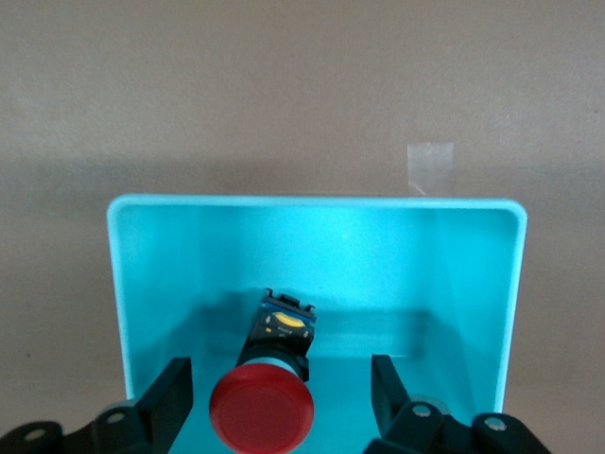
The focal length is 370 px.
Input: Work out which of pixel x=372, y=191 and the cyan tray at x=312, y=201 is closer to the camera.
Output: The cyan tray at x=312, y=201.
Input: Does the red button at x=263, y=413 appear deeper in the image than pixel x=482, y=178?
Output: No.
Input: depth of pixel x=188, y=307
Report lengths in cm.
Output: 19 cm.
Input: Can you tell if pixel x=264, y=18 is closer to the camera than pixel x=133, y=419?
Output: No.
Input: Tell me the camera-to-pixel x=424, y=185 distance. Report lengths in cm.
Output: 19 cm.
